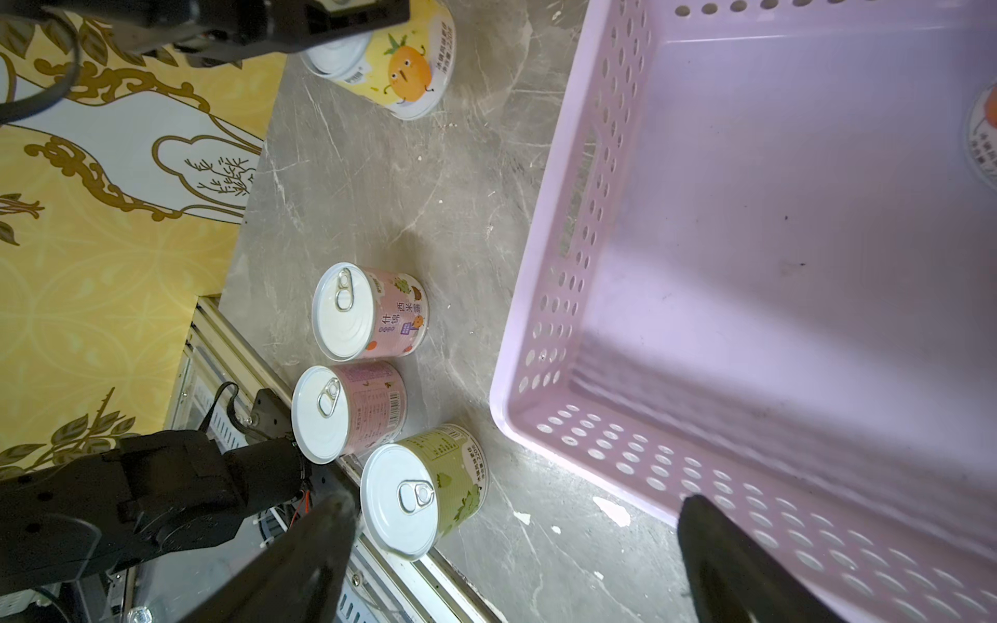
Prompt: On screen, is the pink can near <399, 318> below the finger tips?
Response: No.

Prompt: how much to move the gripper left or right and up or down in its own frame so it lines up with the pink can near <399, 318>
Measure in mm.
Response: The in-plane displacement from the gripper axis to the pink can near <399, 318> amounts to 91 millimetres to the left and 45 millimetres down.

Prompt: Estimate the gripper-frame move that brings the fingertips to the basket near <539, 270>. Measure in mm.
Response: Using the gripper's own axes, the move from the fingertips to the basket near <539, 270> is 16 millimetres to the right, 24 millimetres up and 111 millimetres forward.

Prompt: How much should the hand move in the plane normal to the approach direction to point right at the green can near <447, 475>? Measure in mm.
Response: Go 43 millimetres to the left and 117 millimetres down.

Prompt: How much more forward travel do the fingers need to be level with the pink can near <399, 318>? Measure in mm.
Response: The pink can near <399, 318>: 193 millimetres.

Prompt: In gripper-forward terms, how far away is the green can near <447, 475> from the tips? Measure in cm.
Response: 11.0 centimetres in the pointing direction.

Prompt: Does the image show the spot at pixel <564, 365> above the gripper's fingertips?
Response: Yes.

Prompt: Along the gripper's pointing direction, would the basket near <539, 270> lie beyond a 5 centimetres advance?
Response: Yes.

